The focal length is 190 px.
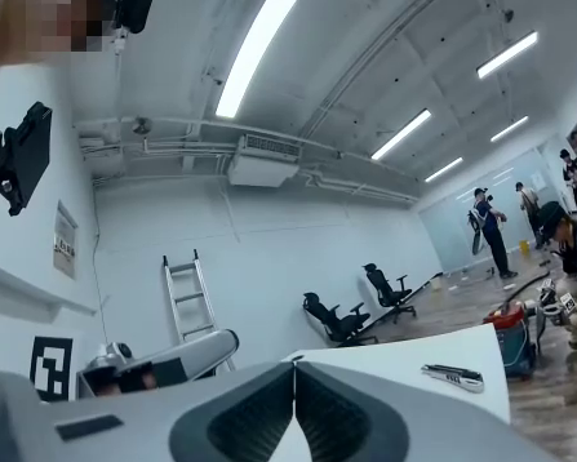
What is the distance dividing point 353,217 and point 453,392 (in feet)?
14.243

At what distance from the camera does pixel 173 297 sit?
1.790 meters

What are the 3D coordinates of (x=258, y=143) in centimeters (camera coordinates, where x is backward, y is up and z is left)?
(-250.7, 114.9, 38.5)

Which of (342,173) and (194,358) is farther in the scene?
(342,173)

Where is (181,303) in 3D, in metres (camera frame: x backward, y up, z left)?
(-1.967, -0.801, 1.241)

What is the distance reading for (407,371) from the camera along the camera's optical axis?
13.73 inches

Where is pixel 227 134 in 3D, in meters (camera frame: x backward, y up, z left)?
(-2.782, 1.451, 0.892)

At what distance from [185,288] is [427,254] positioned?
6.952m

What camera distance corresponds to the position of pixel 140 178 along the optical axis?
244.5 cm

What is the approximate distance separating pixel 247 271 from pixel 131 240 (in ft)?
5.085

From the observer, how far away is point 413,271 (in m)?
4.737

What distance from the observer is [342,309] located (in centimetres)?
304.3

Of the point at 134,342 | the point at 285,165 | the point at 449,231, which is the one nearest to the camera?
the point at 134,342

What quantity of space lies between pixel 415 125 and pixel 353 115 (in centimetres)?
111.3

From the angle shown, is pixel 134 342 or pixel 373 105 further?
pixel 373 105

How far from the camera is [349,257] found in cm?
367.3

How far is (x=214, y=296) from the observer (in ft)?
7.235

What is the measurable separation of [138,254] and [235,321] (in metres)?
1.446

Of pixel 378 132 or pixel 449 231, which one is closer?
pixel 378 132

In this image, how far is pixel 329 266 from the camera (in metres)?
3.328

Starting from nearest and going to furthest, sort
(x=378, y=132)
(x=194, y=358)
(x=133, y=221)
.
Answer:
(x=194, y=358) < (x=133, y=221) < (x=378, y=132)

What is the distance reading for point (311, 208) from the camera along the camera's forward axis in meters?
3.797

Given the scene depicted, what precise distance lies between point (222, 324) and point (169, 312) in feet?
2.067
